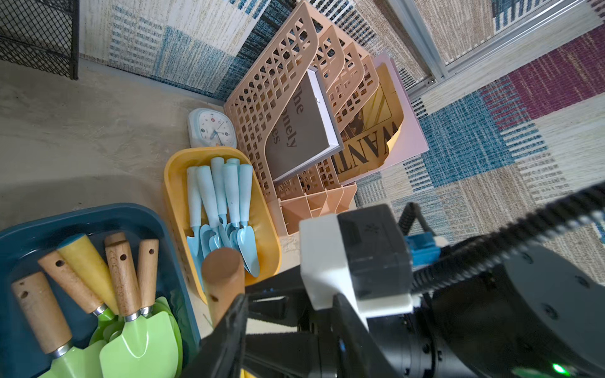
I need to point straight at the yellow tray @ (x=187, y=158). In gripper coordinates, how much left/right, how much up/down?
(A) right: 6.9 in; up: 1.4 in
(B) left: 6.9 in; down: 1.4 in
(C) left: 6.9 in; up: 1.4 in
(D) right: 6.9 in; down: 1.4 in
(B)
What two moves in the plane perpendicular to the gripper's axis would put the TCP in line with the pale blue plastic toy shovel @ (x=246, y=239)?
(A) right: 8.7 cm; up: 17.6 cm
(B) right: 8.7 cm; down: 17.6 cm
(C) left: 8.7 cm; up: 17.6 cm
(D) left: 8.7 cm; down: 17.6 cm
(D)
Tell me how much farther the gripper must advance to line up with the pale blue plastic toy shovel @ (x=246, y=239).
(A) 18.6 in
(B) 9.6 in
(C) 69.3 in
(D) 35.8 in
(B)
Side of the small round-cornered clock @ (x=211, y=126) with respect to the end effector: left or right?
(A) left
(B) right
(A)
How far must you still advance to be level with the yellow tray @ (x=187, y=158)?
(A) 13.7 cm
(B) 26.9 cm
(B)
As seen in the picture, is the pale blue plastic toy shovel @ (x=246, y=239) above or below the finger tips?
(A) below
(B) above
(B)
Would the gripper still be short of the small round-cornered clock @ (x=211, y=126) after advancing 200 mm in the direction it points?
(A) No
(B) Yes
(B)
